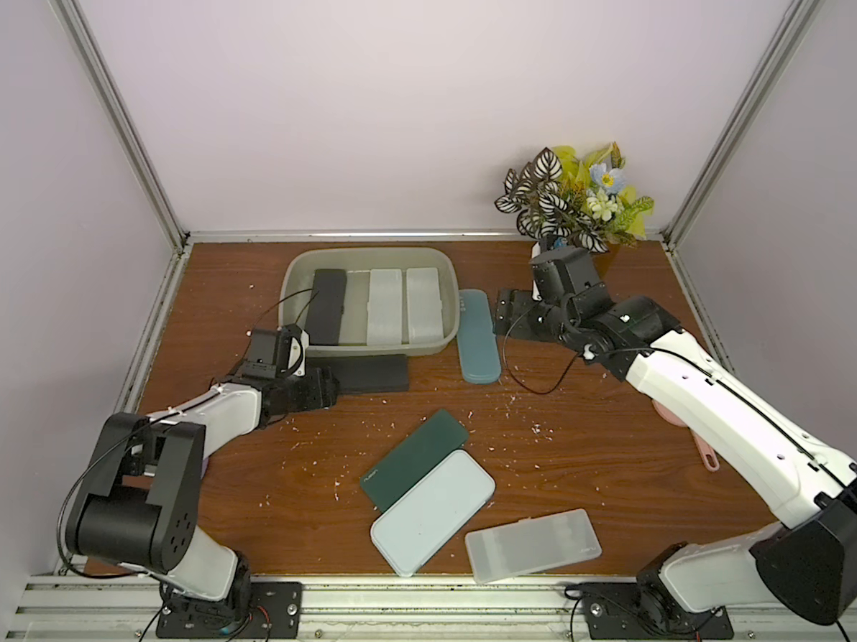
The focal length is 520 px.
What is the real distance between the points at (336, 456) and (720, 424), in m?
0.613
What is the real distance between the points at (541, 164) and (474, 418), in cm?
48.6
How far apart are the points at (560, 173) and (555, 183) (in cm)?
2.8
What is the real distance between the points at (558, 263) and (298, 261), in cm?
66.4
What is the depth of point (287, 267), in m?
1.098
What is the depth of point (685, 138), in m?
1.058
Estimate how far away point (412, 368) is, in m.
1.016
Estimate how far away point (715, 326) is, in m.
1.128
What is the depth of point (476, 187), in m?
1.151
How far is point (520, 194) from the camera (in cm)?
97.4
